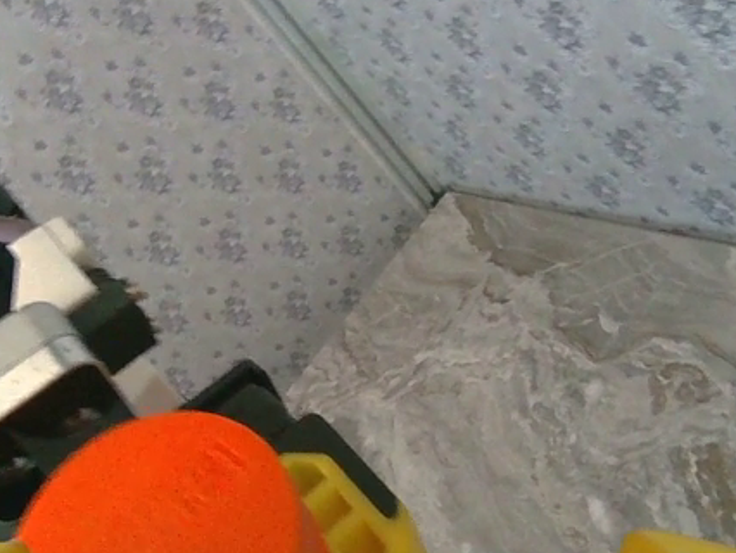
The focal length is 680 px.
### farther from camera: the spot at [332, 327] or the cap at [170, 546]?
the spot at [332, 327]

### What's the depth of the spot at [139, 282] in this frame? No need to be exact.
approximately 79 cm

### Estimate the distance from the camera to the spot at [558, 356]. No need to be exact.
approximately 63 cm

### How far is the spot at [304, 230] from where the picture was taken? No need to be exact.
approximately 89 cm

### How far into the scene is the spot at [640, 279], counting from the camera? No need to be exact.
approximately 63 cm

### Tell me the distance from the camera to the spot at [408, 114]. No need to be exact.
approximately 83 cm

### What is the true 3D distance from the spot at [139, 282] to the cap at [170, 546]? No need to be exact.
approximately 73 cm

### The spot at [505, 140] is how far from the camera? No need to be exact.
approximately 73 cm

